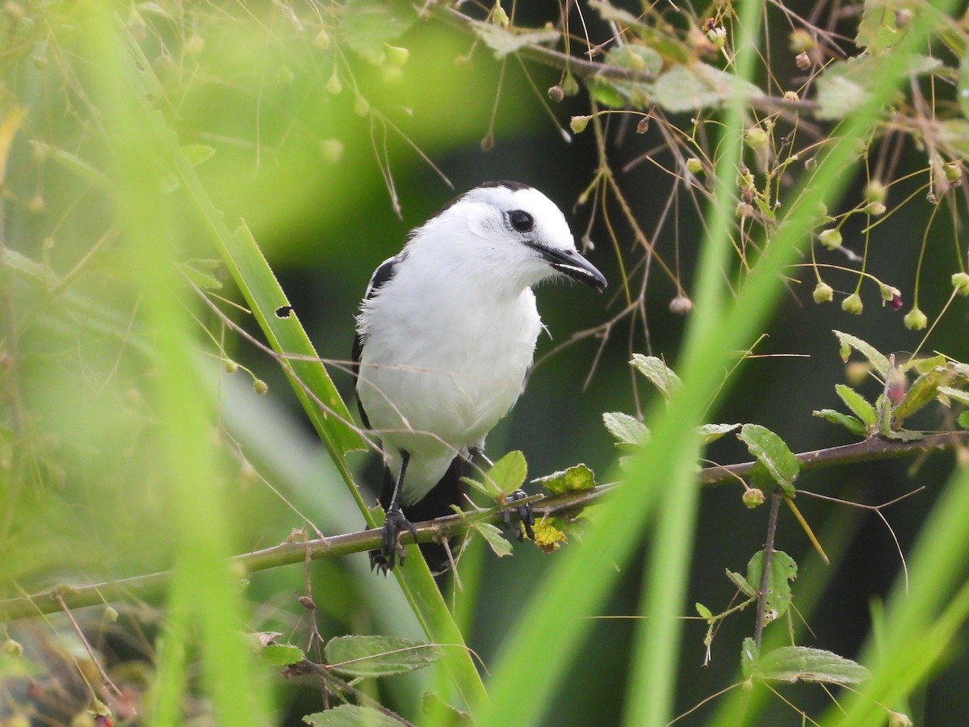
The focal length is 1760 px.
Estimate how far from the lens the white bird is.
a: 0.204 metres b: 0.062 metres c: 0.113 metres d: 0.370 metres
d
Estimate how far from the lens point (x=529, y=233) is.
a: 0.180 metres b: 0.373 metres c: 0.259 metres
b
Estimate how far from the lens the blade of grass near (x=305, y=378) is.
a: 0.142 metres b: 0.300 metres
b
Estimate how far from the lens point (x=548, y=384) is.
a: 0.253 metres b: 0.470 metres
b
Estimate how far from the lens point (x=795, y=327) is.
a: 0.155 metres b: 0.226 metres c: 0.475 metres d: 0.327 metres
c
